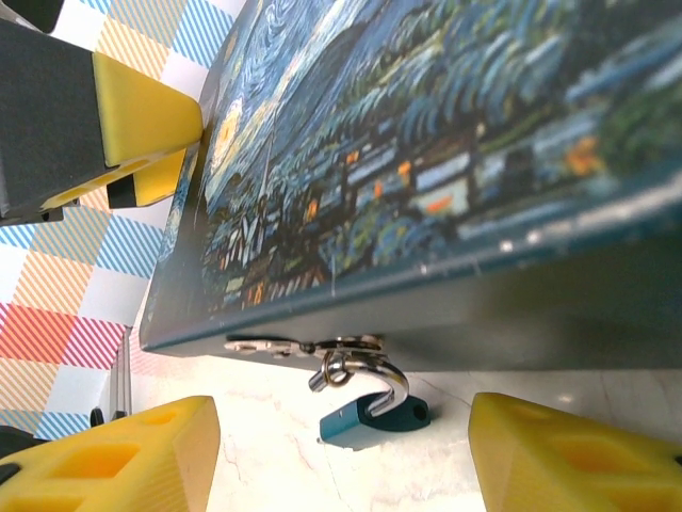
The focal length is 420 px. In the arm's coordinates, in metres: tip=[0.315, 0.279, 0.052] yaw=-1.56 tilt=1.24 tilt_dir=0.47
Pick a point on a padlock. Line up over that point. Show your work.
Padlock: pixel (373, 419)
Spot straight below the gripper: (391, 422)
Offset right in the image ≈ -0.010 m
Offset up in the image ≈ 0.003 m
Image right, in the arm's axes = (cos(yaw), sin(yaw)) = (cos(-1.56), sin(-1.56)) = (0.011, -1.000)
Image up, in the arm's axes = (-sin(yaw), cos(yaw)) = (1.000, 0.011)
Move = offset right * image right + offset up * image up = -0.010 * (0.011, -1.000) + 0.003 * (1.000, 0.011) = (0.003, 0.010) m
Target = tip + move = (0.315, 0.279) + (0.003, 0.010) = (0.318, 0.289) m
Length of the move = sqrt(0.003^2 + 0.010^2) = 0.010 m
Lined up already (within 0.02 m)? 0.010 < 0.02, so yes
